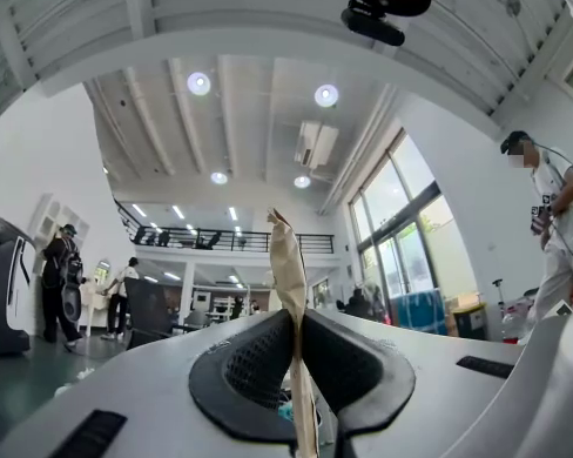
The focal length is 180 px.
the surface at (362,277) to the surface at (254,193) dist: 4.7 m
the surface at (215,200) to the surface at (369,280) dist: 5.6 m
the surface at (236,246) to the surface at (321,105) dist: 4.8 m
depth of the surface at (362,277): 4.9 m
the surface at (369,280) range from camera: 4.4 m
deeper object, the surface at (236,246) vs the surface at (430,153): The surface at (236,246)
